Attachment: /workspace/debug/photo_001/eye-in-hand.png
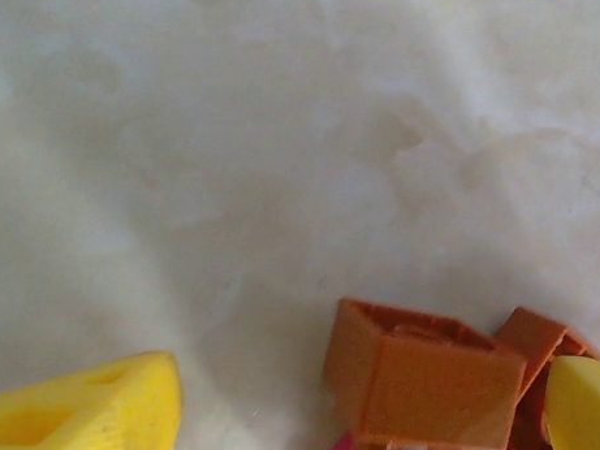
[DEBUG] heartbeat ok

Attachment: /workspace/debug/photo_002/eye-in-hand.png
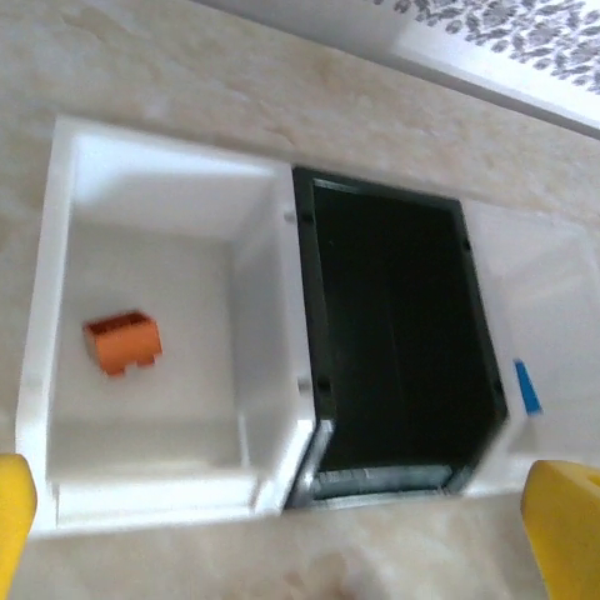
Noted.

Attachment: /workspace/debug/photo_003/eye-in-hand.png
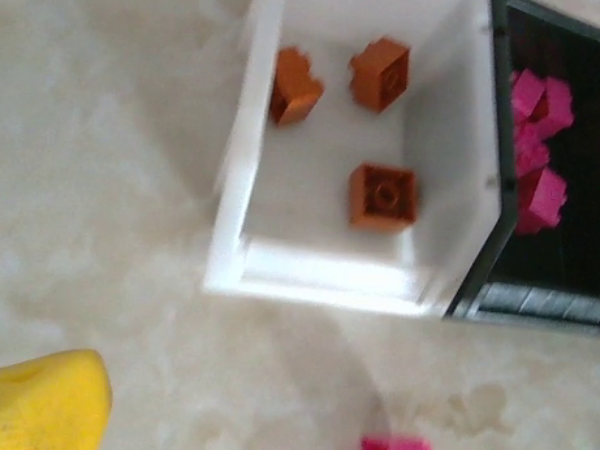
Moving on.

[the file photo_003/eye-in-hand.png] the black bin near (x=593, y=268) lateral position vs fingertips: 144 millimeters to the right.
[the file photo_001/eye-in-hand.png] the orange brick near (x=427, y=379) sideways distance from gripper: 12 millimeters to the right.
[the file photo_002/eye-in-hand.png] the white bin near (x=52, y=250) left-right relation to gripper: Left.
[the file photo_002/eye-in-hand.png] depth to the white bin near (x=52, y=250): 205 millimeters.
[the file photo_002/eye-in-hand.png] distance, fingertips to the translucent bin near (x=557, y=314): 343 millimeters.
